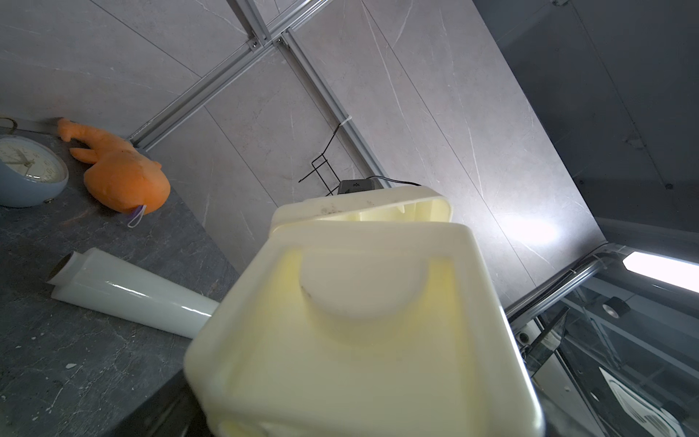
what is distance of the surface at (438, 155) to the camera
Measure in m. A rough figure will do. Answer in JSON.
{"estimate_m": 0.70}

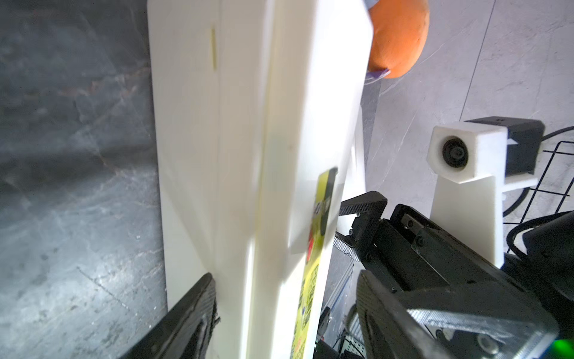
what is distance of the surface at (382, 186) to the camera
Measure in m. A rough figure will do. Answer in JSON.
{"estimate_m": 0.60}

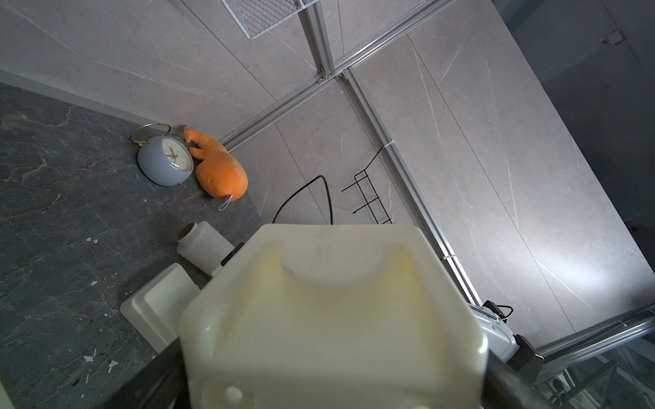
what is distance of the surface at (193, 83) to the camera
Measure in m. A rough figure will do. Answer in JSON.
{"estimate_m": 0.50}

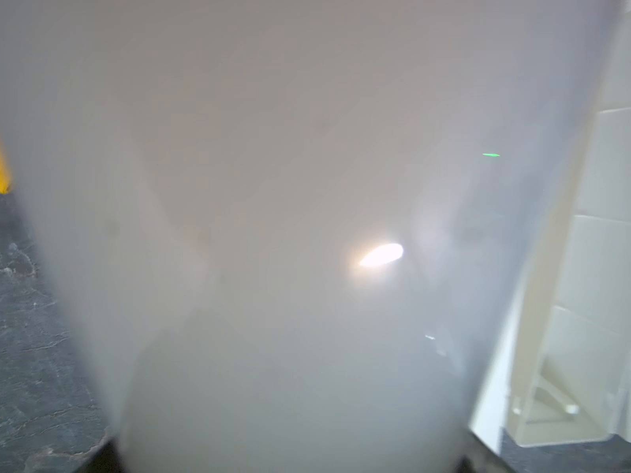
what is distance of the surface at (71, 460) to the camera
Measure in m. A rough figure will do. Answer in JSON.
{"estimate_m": 0.24}

